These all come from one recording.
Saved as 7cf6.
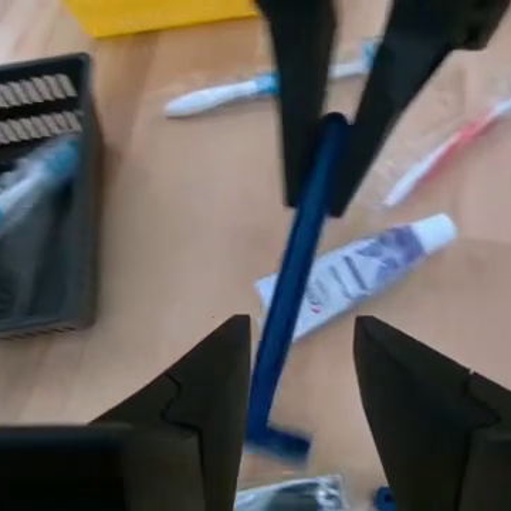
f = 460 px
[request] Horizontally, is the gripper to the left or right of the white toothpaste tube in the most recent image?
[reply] left
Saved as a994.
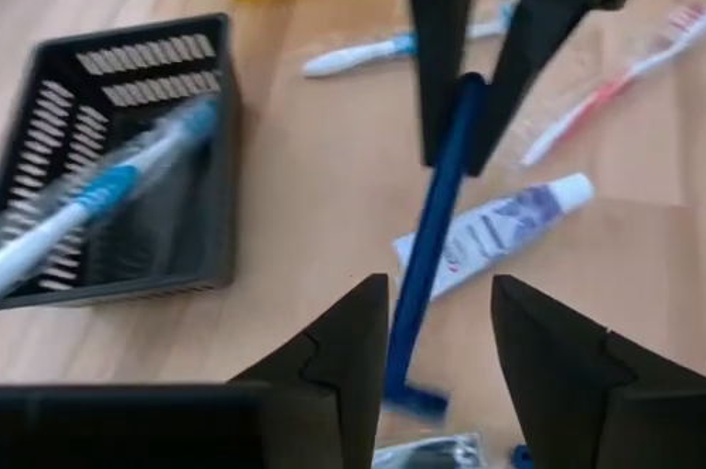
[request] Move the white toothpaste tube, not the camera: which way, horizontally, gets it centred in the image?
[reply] left
